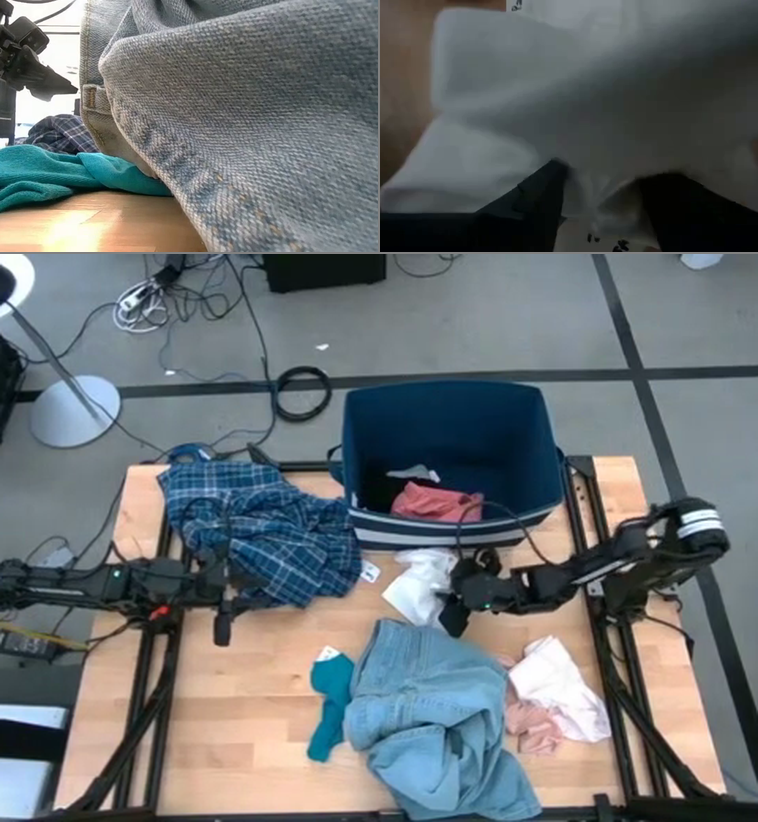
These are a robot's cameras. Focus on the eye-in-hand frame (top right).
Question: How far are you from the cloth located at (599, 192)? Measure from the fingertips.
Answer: 0.6 in

